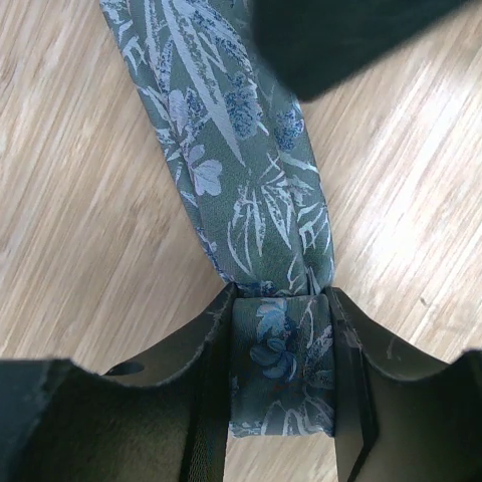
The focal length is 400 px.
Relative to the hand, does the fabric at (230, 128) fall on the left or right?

left

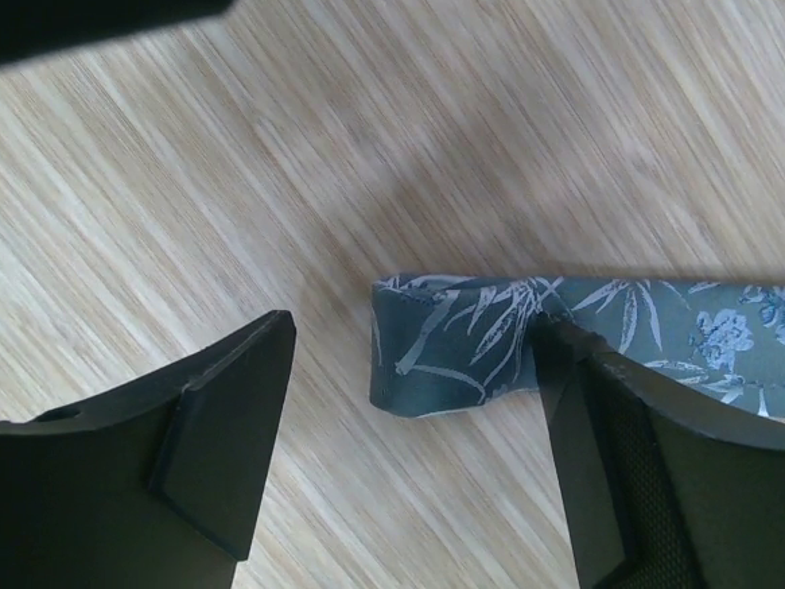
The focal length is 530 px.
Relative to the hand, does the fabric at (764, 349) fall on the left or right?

right

